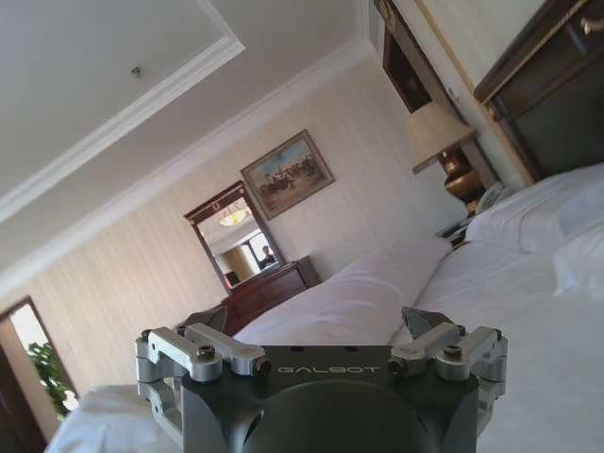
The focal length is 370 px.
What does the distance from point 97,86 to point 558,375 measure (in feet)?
9.56

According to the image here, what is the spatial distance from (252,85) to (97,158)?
1.50 metres

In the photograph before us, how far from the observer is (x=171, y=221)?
13.121ft

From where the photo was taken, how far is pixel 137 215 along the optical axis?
4079mm

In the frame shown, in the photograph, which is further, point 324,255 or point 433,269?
point 324,255

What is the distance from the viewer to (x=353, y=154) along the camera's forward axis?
3.58 m

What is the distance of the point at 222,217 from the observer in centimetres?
383.5

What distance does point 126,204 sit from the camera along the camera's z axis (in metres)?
4.08

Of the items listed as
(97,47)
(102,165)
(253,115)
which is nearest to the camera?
(97,47)

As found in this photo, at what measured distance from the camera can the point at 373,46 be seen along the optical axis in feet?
11.27

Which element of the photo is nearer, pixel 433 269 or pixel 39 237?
pixel 433 269

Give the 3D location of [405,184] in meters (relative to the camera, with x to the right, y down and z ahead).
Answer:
(1.023, -0.422, 3.491)

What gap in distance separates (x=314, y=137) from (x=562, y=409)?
3.41 metres

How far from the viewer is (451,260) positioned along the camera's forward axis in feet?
4.77

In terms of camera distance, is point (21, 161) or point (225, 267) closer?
point (21, 161)

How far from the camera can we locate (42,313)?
14.342ft

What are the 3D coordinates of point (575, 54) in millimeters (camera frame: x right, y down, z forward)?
(816, -513, 1074)

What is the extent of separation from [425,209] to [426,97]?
39.38 inches

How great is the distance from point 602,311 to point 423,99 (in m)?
3.04

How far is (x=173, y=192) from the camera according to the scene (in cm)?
398.3

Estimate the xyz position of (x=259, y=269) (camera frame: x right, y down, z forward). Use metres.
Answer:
(-0.390, 0.414, 3.785)

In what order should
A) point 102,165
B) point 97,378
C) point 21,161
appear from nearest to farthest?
point 21,161
point 102,165
point 97,378

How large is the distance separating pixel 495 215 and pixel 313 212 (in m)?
2.39
